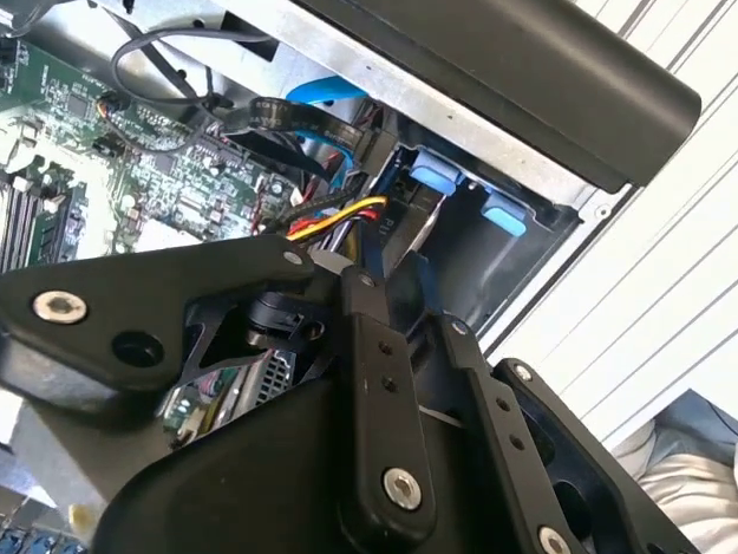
Operator: please estimate depth for the spot at pixel [518, 353]
Answer in a sentence.
Robot: The range from the camera to the spot at pixel [518, 353] is 16.0 in.
Operator: Of the spot at pixel [289, 347] and the spot at pixel [84, 450], which lies nearer to the camera? Answer in a sentence.
Robot: The spot at pixel [289, 347] and the spot at pixel [84, 450] differ in depth, and the closer of them is the spot at pixel [84, 450].
Operator: Need the closer of the spot at pixel [534, 18] and the spot at pixel [147, 415] to the camera. Answer in a sentence.
Robot: Out of the spot at pixel [534, 18] and the spot at pixel [147, 415], closest to the camera is the spot at pixel [147, 415].
Operator: What is the distance between the camera and the spot at pixel [624, 129]? Answer in a sentence.
Robot: Relative to the camera, the spot at pixel [624, 129] sits at a depth of 5.6 in.
Operator: the depth at the spot at pixel [628, 427]? Answer in a sentence.
Robot: The camera sees the spot at pixel [628, 427] at a depth of 17.7 in.
